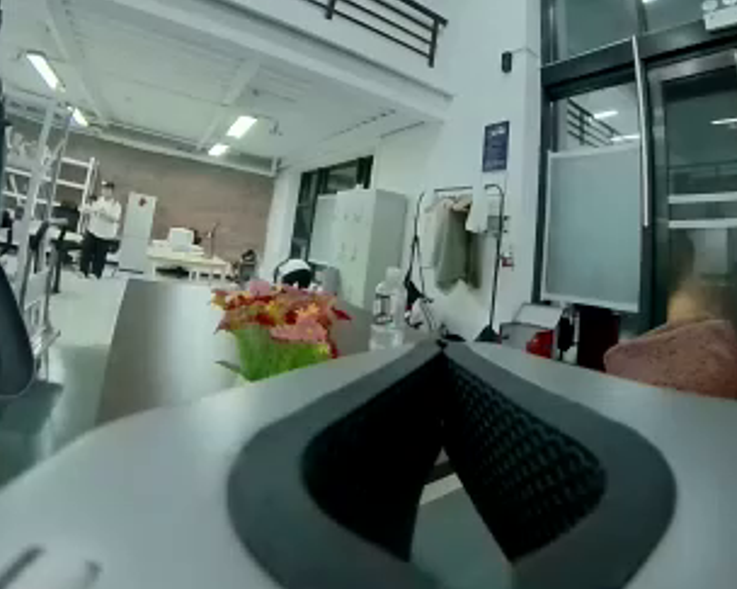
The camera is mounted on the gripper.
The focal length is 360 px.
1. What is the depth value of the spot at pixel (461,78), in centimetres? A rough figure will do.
298 cm
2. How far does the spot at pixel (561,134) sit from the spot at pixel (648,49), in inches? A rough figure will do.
39 in
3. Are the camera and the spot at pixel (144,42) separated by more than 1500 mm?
Yes
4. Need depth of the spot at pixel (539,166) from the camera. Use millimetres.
2599 mm
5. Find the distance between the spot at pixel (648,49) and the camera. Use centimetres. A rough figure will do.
170 cm
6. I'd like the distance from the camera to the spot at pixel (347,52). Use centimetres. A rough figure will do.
261 cm
